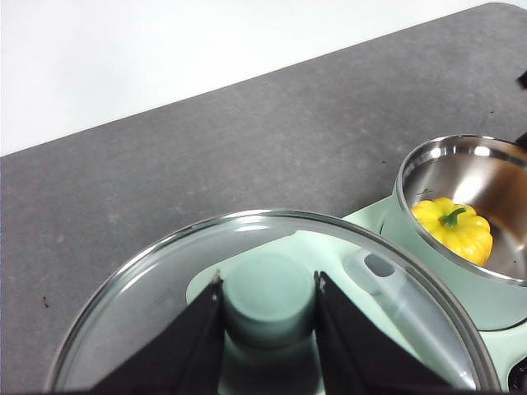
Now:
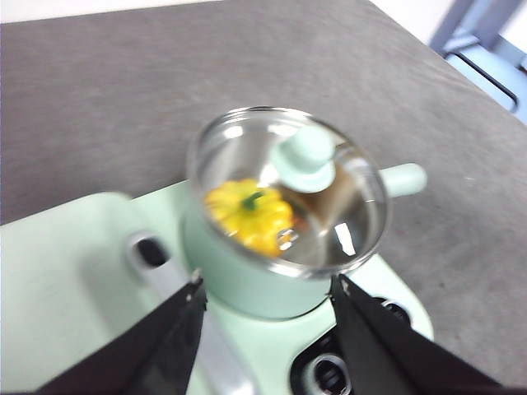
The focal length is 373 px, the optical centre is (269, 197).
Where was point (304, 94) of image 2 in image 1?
[468, 113]
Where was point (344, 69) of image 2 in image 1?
[507, 83]
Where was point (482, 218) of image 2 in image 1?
out of view
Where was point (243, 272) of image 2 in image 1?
[461, 279]
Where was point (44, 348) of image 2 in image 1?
hidden
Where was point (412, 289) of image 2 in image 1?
out of view
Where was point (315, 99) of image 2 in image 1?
[481, 117]
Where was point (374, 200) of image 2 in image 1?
out of view
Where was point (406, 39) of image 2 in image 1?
out of view
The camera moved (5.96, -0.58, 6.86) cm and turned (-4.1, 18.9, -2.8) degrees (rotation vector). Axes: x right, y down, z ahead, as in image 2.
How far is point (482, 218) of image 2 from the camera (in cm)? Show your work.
Match in image 1: out of view, so can't triangulate
Depth by eye ≈ 54.1 cm
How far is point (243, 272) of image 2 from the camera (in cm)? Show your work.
Match in image 1: (461, 279)
Lens distortion: small
Corrected for the turn = (461, 279) rotated by (4.1, -18.9, 2.8) degrees = (319, 250)
Disparity in x = 319 - 243 = 76 px
Pixels from centre = 319 - 269 = 50 px
Depth = (focal length * move right - pixels from centre * move ahead) / disparity = (373 * 5.96 - 50 * 6.86) / 76 = (2223.08 - 343) / 76 = 1880.08 / 76 = 24.7 cm
